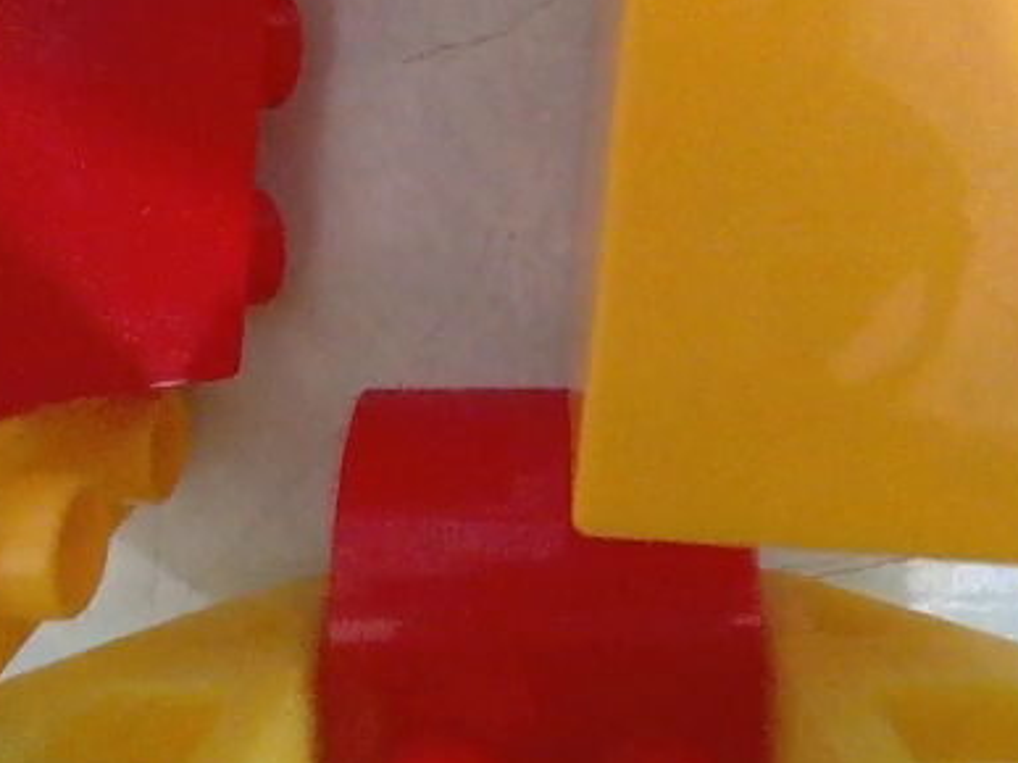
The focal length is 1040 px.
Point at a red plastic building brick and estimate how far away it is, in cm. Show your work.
Position in the image: (540, 690)
Opposite edges: (324, 626), (764, 626)
Size in pixels = 764 - 324 = 440 px
Actual size: about 3.0 cm
Distance = focal length * actual size / size in pixels = 1040 * 3.0 / 440 = 7.1 cm
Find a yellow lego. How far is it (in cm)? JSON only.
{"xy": [921, 67], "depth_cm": 5.1}
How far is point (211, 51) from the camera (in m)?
0.069
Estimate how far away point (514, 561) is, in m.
0.071
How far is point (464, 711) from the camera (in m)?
0.070
